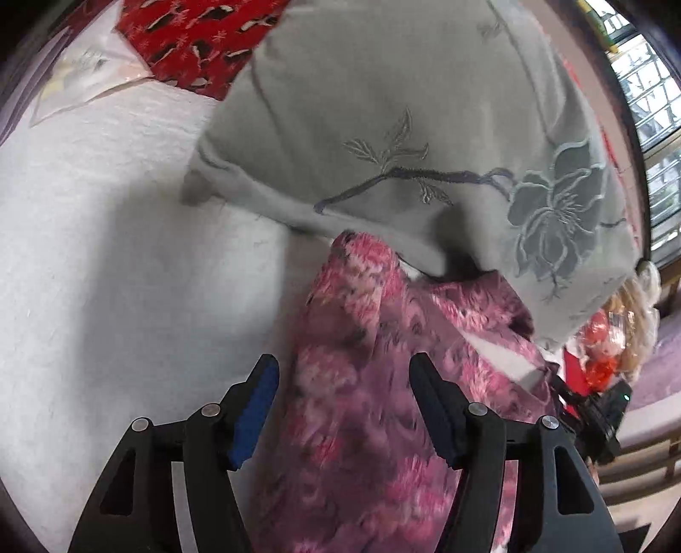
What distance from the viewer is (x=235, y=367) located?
113mm

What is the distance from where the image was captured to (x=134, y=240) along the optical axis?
0.338 ft

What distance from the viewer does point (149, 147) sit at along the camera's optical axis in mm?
126

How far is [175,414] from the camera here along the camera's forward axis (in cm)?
8.5

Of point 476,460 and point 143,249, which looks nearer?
point 476,460

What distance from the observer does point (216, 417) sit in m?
0.069

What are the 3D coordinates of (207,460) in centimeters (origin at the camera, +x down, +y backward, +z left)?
(4.7, -5.3, 3.6)

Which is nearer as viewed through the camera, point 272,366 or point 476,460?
point 476,460

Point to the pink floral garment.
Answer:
[362,383]

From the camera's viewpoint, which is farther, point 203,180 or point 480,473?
point 203,180

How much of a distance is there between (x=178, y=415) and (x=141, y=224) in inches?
3.86

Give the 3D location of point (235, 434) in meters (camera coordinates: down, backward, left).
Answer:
(0.045, -0.067, 0.032)

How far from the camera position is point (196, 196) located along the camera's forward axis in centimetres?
14.0

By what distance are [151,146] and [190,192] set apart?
55 millimetres

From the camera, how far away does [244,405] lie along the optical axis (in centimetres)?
7.7

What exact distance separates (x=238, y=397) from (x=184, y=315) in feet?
0.171

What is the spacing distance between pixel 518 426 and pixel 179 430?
115mm

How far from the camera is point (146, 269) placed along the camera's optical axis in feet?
0.338
